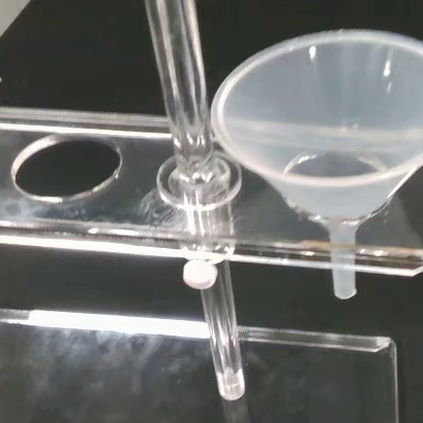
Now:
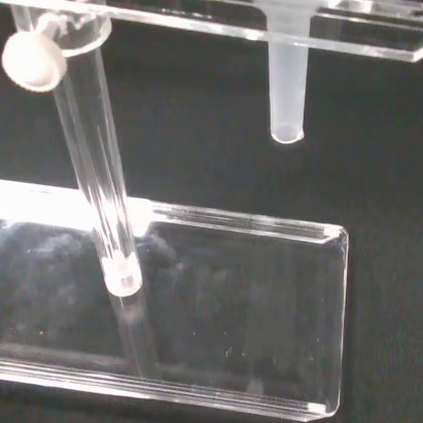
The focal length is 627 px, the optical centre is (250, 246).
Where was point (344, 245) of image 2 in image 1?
[393, 352]
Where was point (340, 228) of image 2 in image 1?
[388, 340]
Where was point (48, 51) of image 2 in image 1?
[207, 269]
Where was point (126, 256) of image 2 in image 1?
[235, 371]
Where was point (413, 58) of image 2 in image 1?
[412, 273]
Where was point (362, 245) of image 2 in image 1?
[407, 350]
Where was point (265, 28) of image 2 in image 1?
[330, 262]
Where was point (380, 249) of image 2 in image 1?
[421, 353]
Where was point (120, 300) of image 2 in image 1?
[230, 403]
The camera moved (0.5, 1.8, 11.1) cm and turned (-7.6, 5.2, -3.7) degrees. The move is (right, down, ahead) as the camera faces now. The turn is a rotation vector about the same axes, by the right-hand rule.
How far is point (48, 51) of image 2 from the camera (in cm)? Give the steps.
Match in image 1: (207, 269)
Lens distortion: small
Corrected for the turn = (207, 269) rotated by (7.6, -5.2, 3.7) degrees = (150, 181)
Parallax in y = 181 - 51 = 130 px
Pixels from centre = 181 - 246 = -65 px
Depth = (focal length · move down - pixels from centre · move ahead) / parallax = (627 · 1.8 - (-65) · 11.1) / 130 = (1128.6 - (-721.5)) / 130 = 1850.1 / 130 = 14.2 cm
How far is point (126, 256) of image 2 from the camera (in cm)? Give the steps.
Match in image 1: (235, 371)
Lens distortion: small
Corrected for the turn = (235, 371) rotated by (7.6, -5.2, 3.7) degrees = (173, 284)
Parallax in x = 173 - 126 = 47 px
Pixels from centre = 173 - 250 = -77 px
Depth = (focal length · move right - pixels from centre · move ahead) / parallax = (627 · 0.5 - (-77) · 11.1) / 47 = (313.5 - (-854.7)) / 47 = 1168.2 / 47 = 24.9 cm
